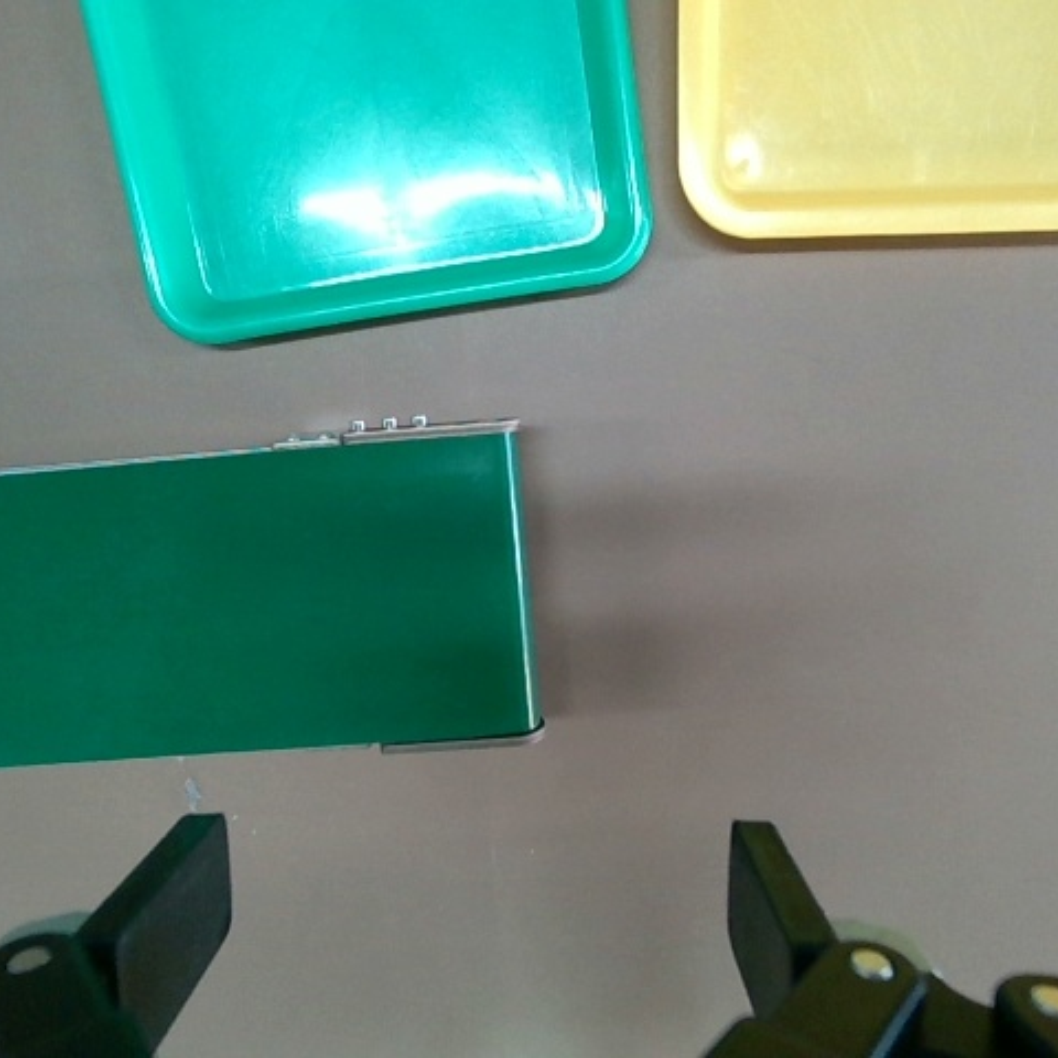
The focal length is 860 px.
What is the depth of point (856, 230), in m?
0.416
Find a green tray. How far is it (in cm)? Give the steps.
Position in the image: (382, 155)
Edge pixels: (120, 176), (637, 115)
Size in pixels = √((637 − 120)² + (176 − 115)²) = 521 px
Actual size ≈ 25.2 cm
Distance from the camera = focal length × actual size / size in pixels = 860 × 25.2 / 521 = 41.6 cm
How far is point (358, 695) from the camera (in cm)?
41.9
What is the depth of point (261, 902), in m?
0.526
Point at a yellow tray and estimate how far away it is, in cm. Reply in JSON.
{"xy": [935, 109], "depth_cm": 42.2}
